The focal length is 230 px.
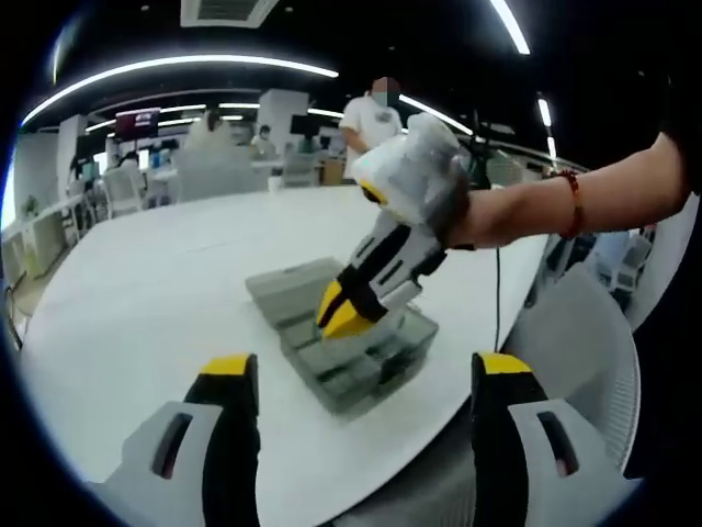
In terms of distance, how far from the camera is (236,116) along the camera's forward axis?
13.219 ft

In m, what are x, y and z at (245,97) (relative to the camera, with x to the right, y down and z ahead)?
(-2.613, -3.559, 3.878)

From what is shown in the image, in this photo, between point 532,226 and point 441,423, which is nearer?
point 532,226

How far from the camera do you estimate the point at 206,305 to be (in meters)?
0.307

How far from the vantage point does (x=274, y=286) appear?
337 millimetres

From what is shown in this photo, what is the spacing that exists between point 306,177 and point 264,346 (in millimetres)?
3124

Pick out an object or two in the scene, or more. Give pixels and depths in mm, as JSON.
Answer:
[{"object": "guide fixture", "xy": [352, 376], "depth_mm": 193}, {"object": "white table", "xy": [165, 287], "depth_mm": 320}]

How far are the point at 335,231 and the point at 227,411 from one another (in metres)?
0.621

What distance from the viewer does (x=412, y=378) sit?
0.246 m

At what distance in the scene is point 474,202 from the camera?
178 millimetres

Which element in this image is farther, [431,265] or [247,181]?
[247,181]

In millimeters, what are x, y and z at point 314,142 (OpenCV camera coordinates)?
(-817, -1968, 3673)

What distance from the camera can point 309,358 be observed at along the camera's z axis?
0.209 m

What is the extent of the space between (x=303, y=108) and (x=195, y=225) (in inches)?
200.67

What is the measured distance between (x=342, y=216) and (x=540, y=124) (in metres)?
5.400

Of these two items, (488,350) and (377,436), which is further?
(488,350)

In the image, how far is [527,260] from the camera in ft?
2.096

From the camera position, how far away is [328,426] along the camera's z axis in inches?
7.14
